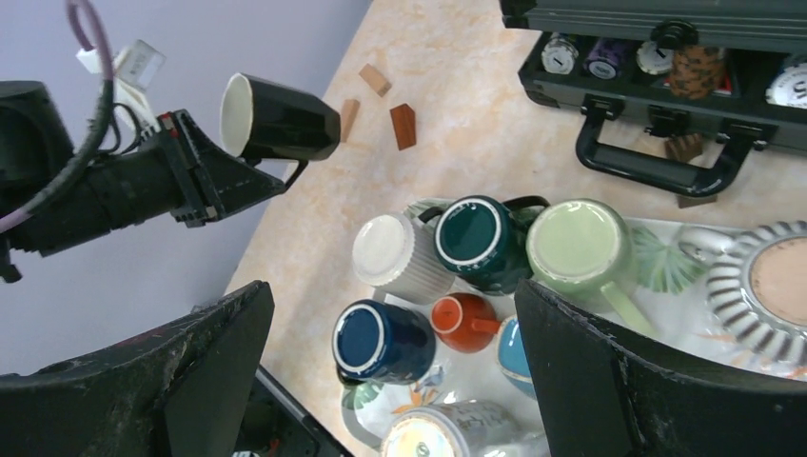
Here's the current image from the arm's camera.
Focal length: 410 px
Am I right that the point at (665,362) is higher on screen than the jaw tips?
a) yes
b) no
b) no
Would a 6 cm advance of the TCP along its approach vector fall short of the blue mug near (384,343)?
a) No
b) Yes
b) Yes
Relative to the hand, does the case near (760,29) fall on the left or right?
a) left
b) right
b) right
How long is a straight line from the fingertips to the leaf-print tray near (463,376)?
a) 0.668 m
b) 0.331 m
b) 0.331 m
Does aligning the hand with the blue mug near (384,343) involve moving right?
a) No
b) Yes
a) No
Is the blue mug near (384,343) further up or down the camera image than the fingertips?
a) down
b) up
a) down
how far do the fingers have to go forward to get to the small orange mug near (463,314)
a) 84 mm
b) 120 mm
b) 120 mm
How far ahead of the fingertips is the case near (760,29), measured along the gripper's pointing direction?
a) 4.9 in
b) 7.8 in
b) 7.8 in
